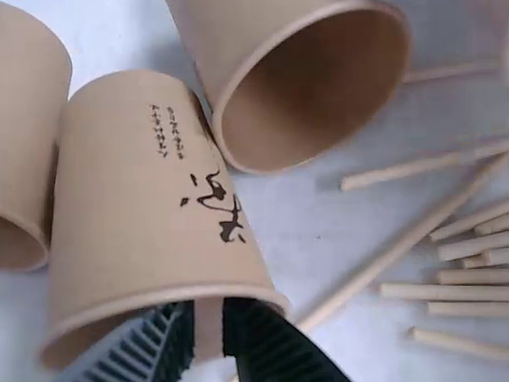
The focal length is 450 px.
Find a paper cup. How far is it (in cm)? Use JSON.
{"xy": [300, 57], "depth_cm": 19.7}
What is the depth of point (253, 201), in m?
0.186
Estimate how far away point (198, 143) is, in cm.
14.1
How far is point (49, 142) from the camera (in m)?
0.164
